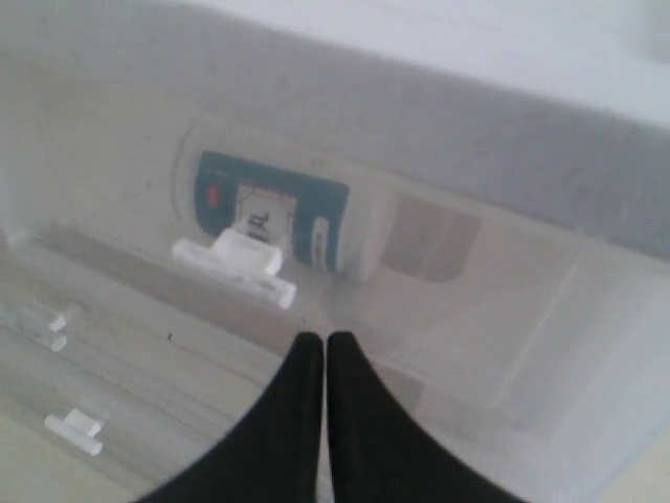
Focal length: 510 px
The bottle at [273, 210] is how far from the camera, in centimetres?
About 11 cm.
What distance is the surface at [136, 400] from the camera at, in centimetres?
About 19 cm.
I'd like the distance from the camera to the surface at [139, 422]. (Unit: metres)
About 0.20 m.
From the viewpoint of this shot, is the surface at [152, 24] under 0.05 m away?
No.
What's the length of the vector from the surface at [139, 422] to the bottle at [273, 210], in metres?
About 0.14 m.
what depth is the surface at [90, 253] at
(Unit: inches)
About 6 in.
